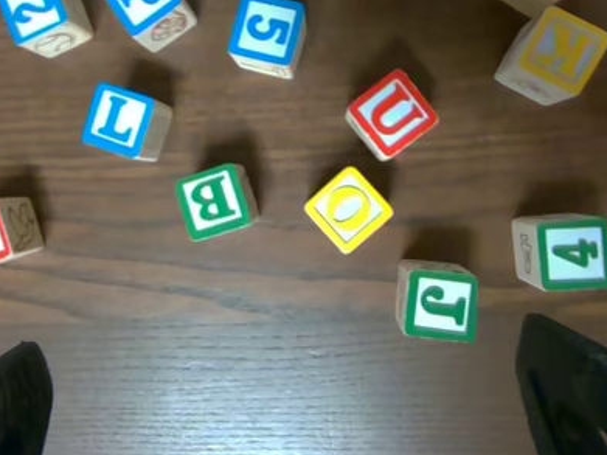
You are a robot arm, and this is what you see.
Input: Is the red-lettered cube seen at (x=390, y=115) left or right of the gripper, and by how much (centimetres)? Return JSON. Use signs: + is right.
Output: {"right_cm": 5.5}
